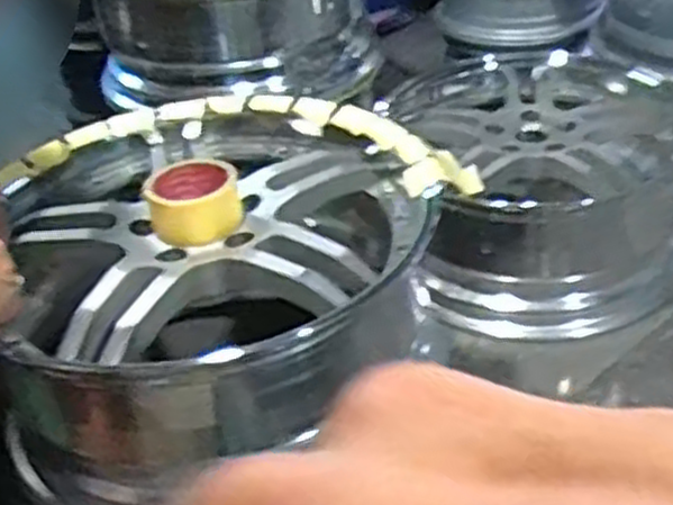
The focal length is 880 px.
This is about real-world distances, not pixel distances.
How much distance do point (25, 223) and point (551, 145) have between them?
72.6cm

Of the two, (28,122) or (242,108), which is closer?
(242,108)

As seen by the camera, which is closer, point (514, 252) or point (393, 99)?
point (514, 252)

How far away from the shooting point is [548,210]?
3.976ft

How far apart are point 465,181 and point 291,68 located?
610 mm

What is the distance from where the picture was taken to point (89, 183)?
1.05 meters

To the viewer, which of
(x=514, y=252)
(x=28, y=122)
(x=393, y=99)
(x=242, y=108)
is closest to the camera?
(x=242, y=108)

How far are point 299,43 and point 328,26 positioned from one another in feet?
0.18

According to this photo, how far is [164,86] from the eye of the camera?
58.76 inches

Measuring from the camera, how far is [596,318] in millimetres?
1236

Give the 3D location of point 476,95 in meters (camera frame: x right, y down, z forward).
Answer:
(0.222, -0.249, 1.382)

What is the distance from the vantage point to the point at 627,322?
4.041 ft

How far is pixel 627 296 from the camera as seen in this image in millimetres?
1226

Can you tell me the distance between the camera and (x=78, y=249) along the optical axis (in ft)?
2.96

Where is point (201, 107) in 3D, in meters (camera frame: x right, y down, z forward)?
(-0.166, -0.179, 1.093)

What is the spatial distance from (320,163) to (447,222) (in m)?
0.28

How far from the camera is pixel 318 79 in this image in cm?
144.4

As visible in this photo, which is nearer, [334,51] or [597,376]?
[597,376]

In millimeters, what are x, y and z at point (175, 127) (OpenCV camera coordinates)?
(-198, -154, 1097)

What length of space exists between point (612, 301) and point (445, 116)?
396 millimetres

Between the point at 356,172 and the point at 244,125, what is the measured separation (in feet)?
0.69

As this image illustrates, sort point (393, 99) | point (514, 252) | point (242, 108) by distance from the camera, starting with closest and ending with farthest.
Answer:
1. point (242, 108)
2. point (514, 252)
3. point (393, 99)

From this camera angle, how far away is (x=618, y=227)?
3.942ft
